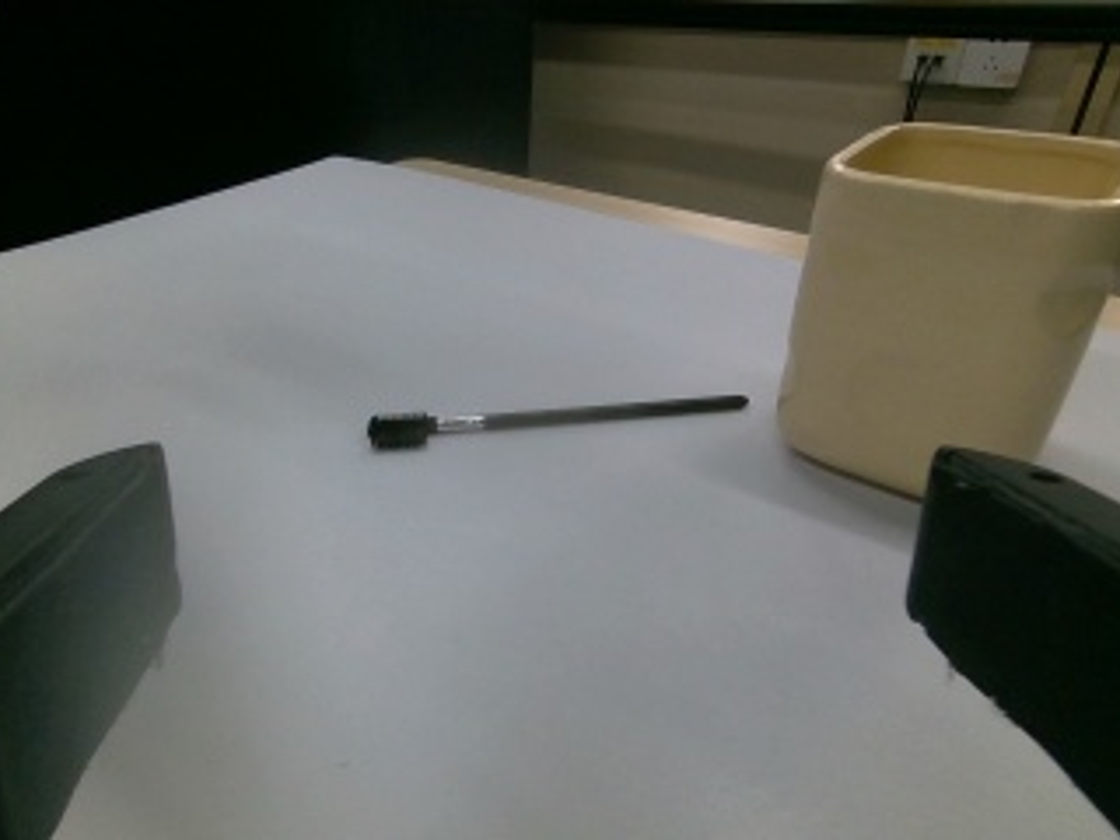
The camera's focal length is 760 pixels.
To touch the thin black brush located at (554, 418) and then the beige square cup located at (967, 295), should the gripper travel to the left or right?
Answer:
right
To narrow the gap between the beige square cup located at (967, 295) and the thin black brush located at (554, 418) by nudging only the thin black brush located at (554, 418), which side of the thin black brush located at (554, 418) do you touch, right or left, in the camera's view?
Answer:
left
With focus locked on the thin black brush located at (554, 418), does the beige square cup located at (967, 295) sit in front of the focus or behind the focus?
Answer:
in front of the focus
